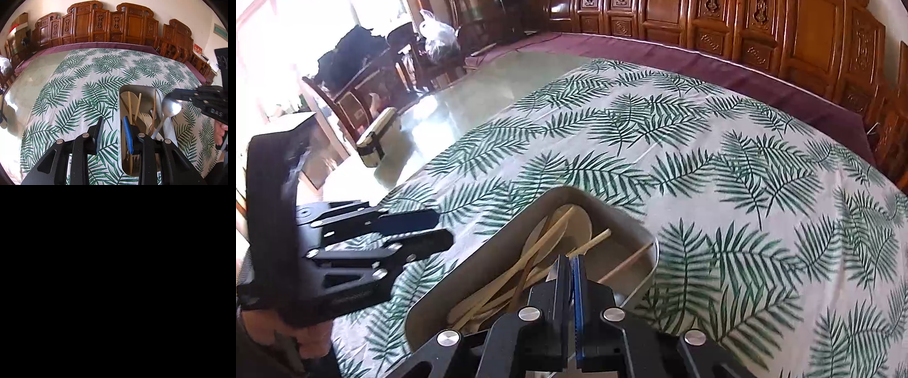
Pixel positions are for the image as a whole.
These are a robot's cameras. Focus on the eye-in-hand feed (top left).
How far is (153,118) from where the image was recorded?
0.189 m

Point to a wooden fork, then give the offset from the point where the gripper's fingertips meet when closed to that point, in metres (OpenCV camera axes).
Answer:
(146,118), offset (0.079, 0.016, 0.062)

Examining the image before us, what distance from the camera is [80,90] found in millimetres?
269

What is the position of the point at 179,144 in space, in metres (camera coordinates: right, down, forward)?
(0.186, 0.138, 0.170)

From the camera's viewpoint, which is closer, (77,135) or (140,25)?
(77,135)

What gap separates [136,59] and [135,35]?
809 mm

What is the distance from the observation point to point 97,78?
316 millimetres

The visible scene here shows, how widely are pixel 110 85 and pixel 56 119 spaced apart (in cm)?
20.3

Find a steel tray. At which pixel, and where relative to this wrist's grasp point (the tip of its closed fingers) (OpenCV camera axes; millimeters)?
(123, 90), offset (26, -53, 97)

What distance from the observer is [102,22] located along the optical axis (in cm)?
83.5

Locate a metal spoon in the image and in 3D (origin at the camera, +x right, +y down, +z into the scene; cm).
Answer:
(171, 106), at (10.9, 1.9, 14.1)

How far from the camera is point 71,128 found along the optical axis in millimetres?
190

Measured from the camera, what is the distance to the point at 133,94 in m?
0.231

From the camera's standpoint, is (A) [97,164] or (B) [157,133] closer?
(A) [97,164]

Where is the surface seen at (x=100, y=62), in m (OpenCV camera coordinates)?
(-0.061, -0.162, 0.393)

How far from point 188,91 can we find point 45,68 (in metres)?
0.596

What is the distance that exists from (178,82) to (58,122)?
1.713 feet

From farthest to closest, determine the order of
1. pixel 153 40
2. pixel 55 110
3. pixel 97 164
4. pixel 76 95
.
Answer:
pixel 153 40
pixel 76 95
pixel 55 110
pixel 97 164

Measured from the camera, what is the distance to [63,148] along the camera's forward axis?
6.0 cm

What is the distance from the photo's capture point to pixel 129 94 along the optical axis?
229 mm

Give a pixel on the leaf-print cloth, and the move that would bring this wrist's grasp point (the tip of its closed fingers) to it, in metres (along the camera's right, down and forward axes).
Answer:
[85, 88], offset (-0.093, -0.063, 0.147)
